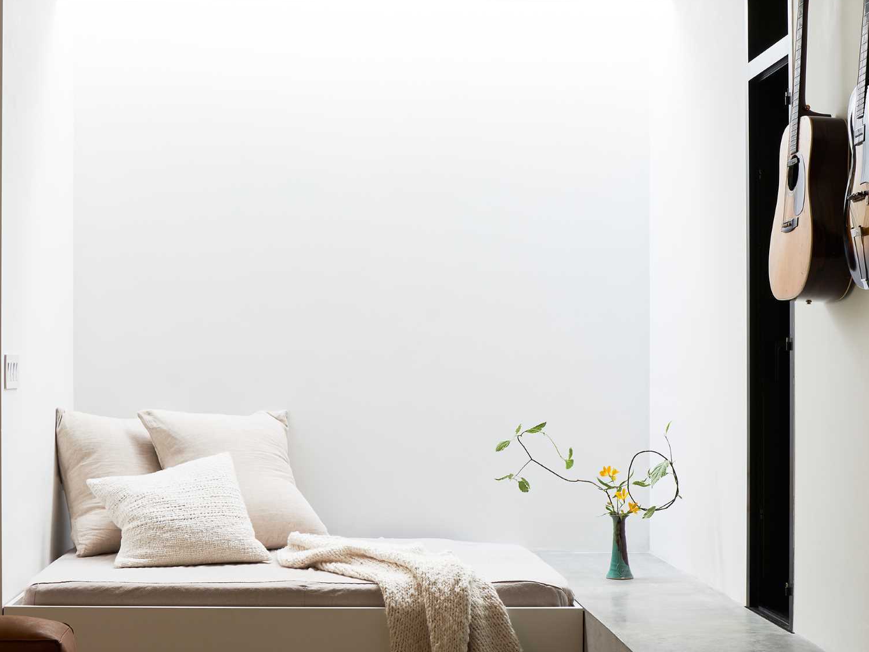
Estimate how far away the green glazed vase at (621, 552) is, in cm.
440.2
